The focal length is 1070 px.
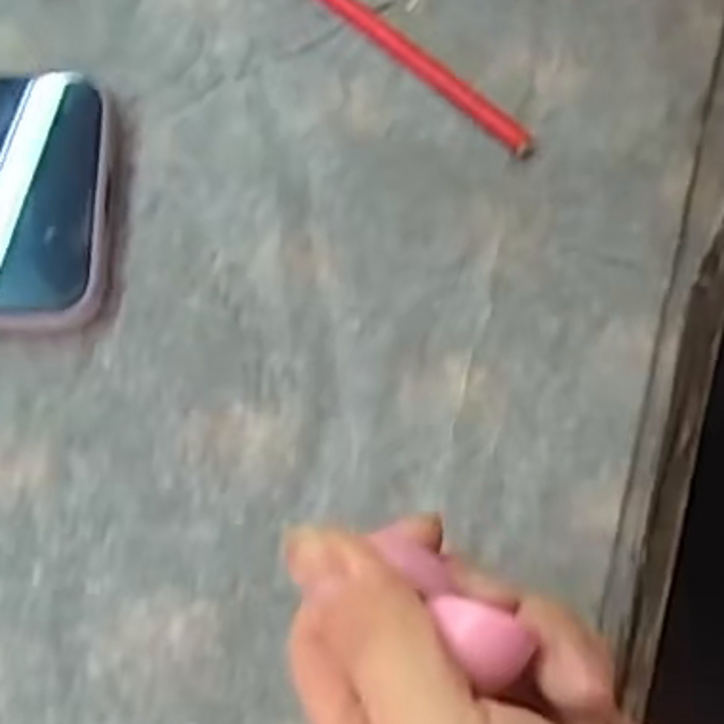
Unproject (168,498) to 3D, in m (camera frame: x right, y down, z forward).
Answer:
(-0.051, 0.036, 0.282)

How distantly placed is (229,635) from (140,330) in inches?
3.39

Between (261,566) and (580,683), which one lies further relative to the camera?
(261,566)

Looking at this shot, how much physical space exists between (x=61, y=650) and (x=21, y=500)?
4.1 centimetres

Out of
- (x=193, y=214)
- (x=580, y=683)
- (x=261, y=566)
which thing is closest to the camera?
(x=580, y=683)

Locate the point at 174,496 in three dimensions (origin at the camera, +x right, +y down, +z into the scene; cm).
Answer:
(-4.9, 3.5, 28.2)

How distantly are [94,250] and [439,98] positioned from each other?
107 mm

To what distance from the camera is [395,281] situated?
0.294 m

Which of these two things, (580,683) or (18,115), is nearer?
(580,683)

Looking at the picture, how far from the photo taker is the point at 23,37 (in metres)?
0.320

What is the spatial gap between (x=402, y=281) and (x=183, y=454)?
7.6cm

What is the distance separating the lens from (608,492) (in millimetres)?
278

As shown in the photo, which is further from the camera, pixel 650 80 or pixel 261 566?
pixel 650 80

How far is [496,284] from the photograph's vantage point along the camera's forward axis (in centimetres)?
29.2

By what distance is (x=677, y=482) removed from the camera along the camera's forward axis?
0.293m

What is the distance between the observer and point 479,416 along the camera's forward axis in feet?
0.932

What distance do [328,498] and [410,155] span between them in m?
0.101

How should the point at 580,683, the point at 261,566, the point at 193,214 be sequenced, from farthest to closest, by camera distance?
the point at 193,214, the point at 261,566, the point at 580,683

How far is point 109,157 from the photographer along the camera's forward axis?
0.303m

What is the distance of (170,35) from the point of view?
1.048 ft

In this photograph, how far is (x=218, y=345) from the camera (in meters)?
0.293

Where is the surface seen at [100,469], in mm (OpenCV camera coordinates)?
(-69, 29, 285)

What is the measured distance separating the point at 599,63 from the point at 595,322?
0.080 meters
